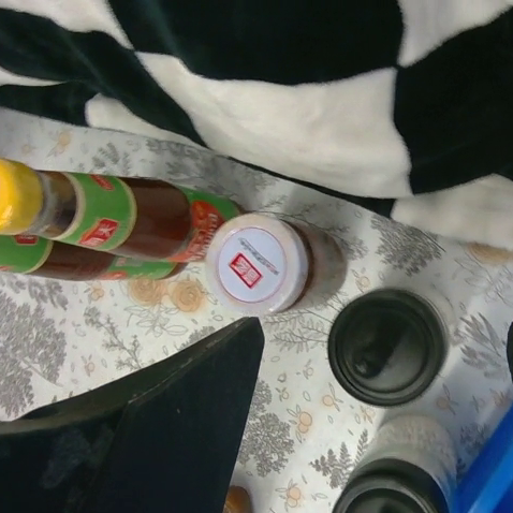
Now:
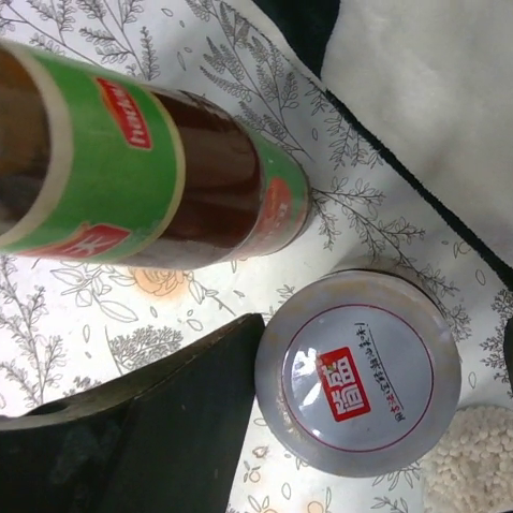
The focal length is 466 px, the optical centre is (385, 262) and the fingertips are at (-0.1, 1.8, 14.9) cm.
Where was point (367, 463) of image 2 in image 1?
[272, 301]
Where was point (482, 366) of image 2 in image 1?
[382, 264]
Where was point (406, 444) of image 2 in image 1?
[283, 283]
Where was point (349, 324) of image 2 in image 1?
[236, 241]
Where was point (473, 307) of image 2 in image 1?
[361, 232]
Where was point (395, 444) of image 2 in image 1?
[279, 285]
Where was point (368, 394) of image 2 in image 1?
[258, 269]
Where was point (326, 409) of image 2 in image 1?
[244, 285]
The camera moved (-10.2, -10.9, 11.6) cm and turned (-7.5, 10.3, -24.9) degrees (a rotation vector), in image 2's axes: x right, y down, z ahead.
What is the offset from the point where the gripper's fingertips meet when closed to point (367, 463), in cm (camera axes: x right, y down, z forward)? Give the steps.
In image 1: (272, 301)
Lens distortion: small
Corrected for the turn = (272, 301) rotated by (7.5, -10.3, 24.9) degrees = (187, 169)
Parallax in y = 169 − 463 = -294 px
Pixels from centre = 169 − 262 = -93 px
Depth = (focal length × move down − pixels from centre × move ahead) ÷ parallax = (466 × (-10.9) − (-93) × 11.6) ÷ (-294) = (-5079.4 − (-1078.8)) ÷ (-294) = -4000.6 ÷ (-294) = 13.6 cm
Right of the camera = (x − centre x) × depth ÷ focal length = (367 − 385) × 13.6 ÷ 466 = -0.5 cm
Down from the camera = (y − centre y) × depth ÷ focal length = (463 − 262) × 13.6 ÷ 466 = 5.9 cm
Offset = (right, down, depth) − fingertips = (-0.5, 5.9, 13.6) − (-0.1, 1.8, 14.9) = (-0.4, 4.1, -1.3) cm
Between the fingers? maybe
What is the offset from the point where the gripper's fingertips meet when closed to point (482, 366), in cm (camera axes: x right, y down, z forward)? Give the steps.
In image 1: (382, 264)
Lens distortion: small
Corrected for the turn = (382, 264) rotated by (7.5, -10.3, 24.9) degrees = (312, 184)
Parallax in y = 184 − 366 = -182 px
Pixels from centre = 184 − 262 = -78 px
Depth = (focal length × move down − pixels from centre × move ahead) ÷ parallax = (466 × (-10.9) − (-78) × 11.6) ÷ (-182) = (-5079.4 − (-904.8)) ÷ (-182) = -4174.6 ÷ (-182) = 22.9 cm
Right of the camera = (x − centre x) × depth ÷ focal length = (482 − 385) × 22.9 ÷ 466 = 4.8 cm
Down from the camera = (y − centre y) × depth ÷ focal length = (366 − 262) × 22.9 ÷ 466 = 5.1 cm
Offset = (right, down, depth) − fingertips = (4.8, 5.1, 22.9) − (-0.1, 1.8, 14.9) = (4.9, 3.3, 8.0) cm
Between the fingers? no
